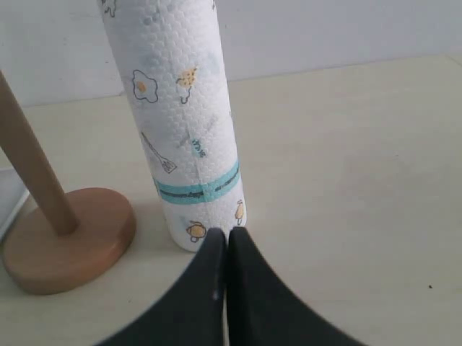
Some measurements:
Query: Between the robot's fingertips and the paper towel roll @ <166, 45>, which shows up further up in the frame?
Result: the paper towel roll @ <166, 45>
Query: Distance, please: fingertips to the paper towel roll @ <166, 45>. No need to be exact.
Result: ~16 cm
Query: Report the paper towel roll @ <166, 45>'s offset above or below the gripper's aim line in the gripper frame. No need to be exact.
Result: 6 cm up
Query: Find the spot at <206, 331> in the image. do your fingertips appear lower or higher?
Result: higher
